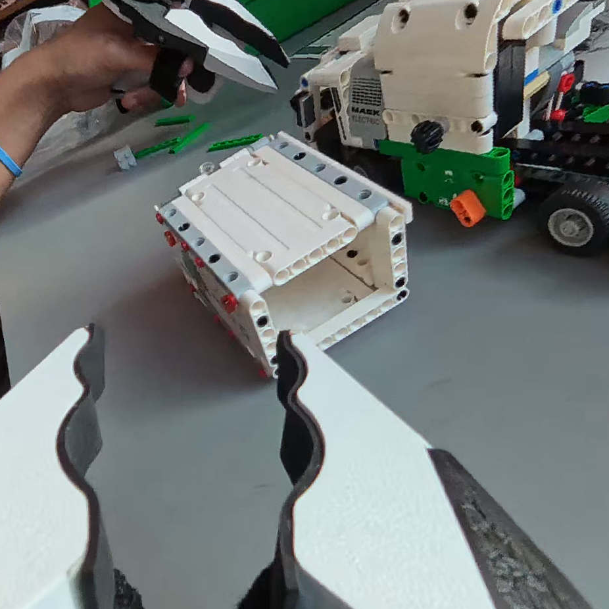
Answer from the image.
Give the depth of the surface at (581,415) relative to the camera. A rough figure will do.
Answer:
0.20 meters
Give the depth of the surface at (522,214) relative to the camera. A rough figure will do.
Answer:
0.29 meters
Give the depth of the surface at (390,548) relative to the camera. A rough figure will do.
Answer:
0.07 meters
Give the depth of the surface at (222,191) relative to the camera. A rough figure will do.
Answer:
0.26 meters
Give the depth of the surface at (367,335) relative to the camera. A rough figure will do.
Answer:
0.25 meters
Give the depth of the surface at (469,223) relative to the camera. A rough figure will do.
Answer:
0.28 meters
